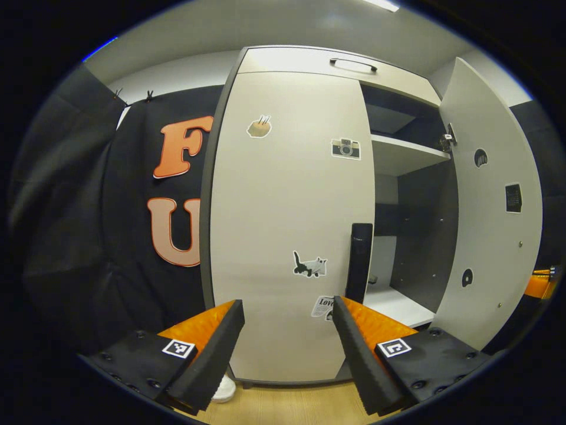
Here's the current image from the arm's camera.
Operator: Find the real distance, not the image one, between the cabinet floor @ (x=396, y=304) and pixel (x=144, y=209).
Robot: around 41.0 inches
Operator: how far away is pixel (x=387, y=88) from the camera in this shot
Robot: around 11.3 inches
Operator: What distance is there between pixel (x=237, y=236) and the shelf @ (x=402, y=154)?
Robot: around 15.9 inches
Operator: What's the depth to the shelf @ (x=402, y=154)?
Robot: around 14.0 inches
